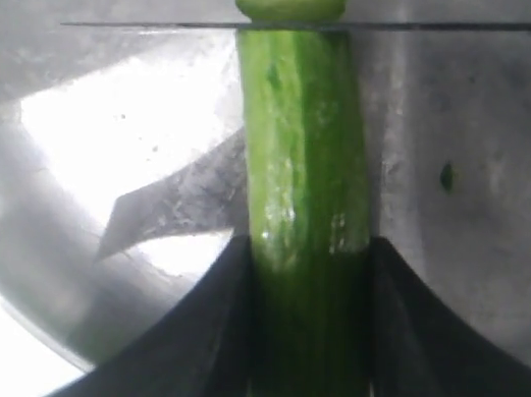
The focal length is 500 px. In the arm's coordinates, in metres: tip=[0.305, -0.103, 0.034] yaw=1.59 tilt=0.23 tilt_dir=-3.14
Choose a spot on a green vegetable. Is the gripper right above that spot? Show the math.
Green vegetable: pixel (305, 172)
Going straight down, the gripper lands at: (310, 273)
Offset right in the image ≈ -0.001 m
Offset up in the image ≈ 0.029 m
Image right, in the arm's axes = (cos(yaw), sin(yaw)) = (cos(1.59), sin(1.59)) = (-0.019, 1.000)
Image up, in the arm's axes = (-sin(yaw), cos(yaw)) = (-1.000, -0.019)
Move = offset right × image right + offset up × image up = -0.001 × (-0.019, 1.000) + 0.029 × (-1.000, -0.019) = (-0.029, -0.002) m
New position = tip + move = (0.305, -0.103) + (-0.029, -0.002) = (0.276, -0.105) m
Distance to move = √((-0.029)² + (-0.002)²) = 0.029 m
Lined up (within 0.02 m)? 0.029 ≥ 0.02, so no
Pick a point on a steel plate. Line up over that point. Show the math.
Steel plate: pixel (510, 224)
Going straight down, the gripper lands at: (310, 273)
Offset right in the image ≈ 0.052 m
Offset up in the image ≈ 0.009 m
Image right, in the arm's axes = (cos(yaw), sin(yaw)) = (cos(1.59), sin(1.59)) = (-0.019, 1.000)
Image up, in the arm's axes = (-sin(yaw), cos(yaw)) = (-1.000, -0.019)
Move = offset right × image right + offset up × image up = 0.052 × (-0.019, 1.000) + 0.009 × (-1.000, -0.019) = (-0.010, 0.052) m
New position = tip + move = (0.305, -0.103) + (-0.010, 0.052) = (0.295, -0.051) m
Distance to move = √((-0.010)² + 0.052²) = 0.053 m
Lined up before moving (within 0.02 m)? 0.053 ≥ 0.02, so no
